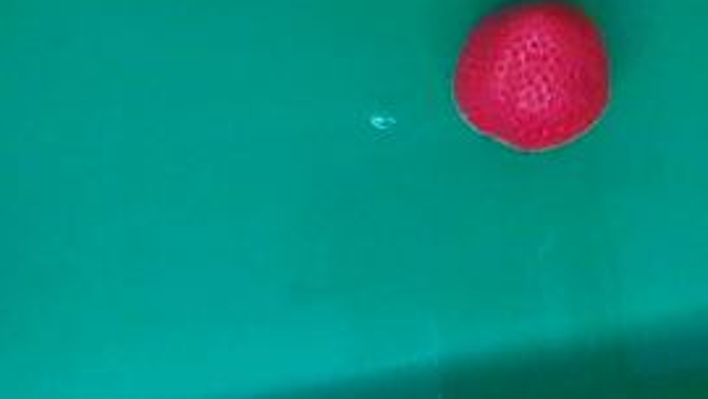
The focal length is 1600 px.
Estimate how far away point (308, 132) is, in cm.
56.1
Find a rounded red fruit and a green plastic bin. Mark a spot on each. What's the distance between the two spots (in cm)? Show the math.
Rounded red fruit: pixel (533, 69), depth ≈ 50.9 cm
Green plastic bin: pixel (22, 245), depth ≈ 57.0 cm
Offset across the image ≈ 18.6 cm
Depth offset = 57.0 - 50.9 = 6.1 cm
Distance = √(offset across the image² + depth offset²) = √(18.6² + 6.1²) = 19.6 cm
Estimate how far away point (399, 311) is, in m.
0.567
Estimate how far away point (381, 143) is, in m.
0.560
